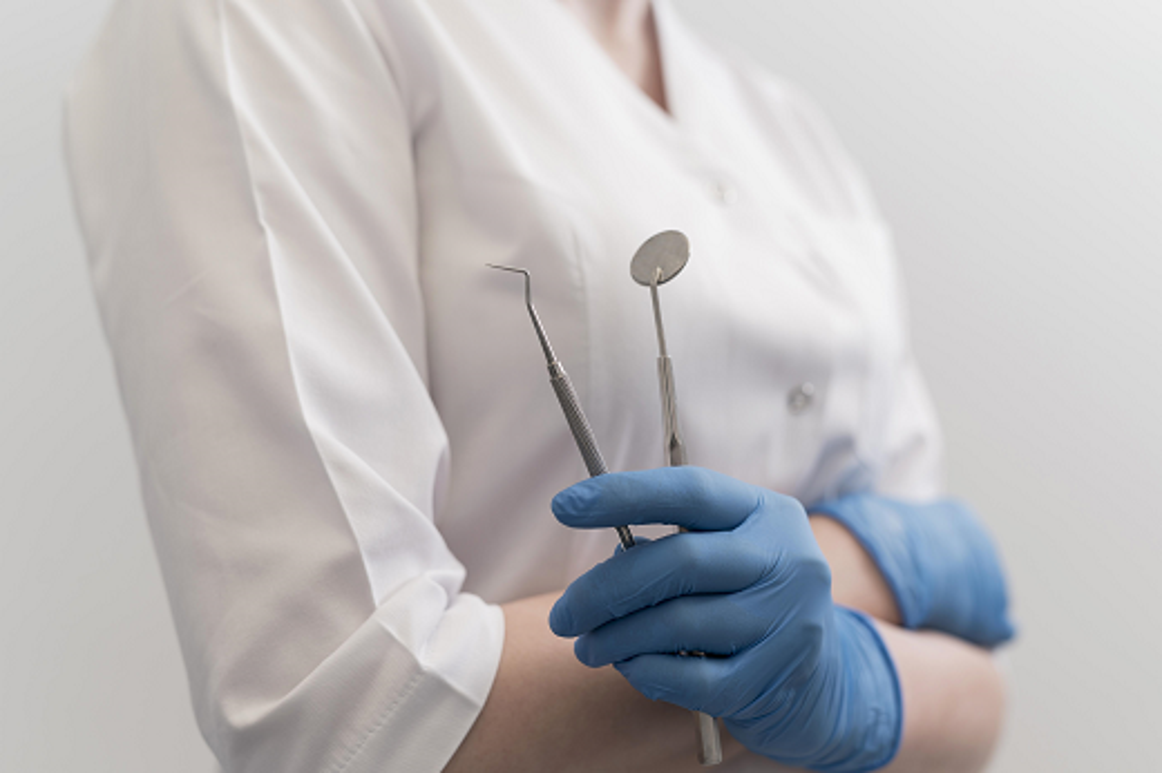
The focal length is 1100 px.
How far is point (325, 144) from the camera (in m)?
0.372
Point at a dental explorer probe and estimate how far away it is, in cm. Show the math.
Pixel: (568, 403)
Endpoints: (508, 266), (629, 548)
Span in pixels = √((629 − 508)² + (548 − 266)²) = 307 px
Physical span ≈ 8.5 cm
Depth = focal length × physical span ÷ span in pixels = 1100 × 8.5 ÷ 307 = 30.5 cm
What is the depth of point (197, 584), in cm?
33.9
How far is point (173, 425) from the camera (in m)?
0.348
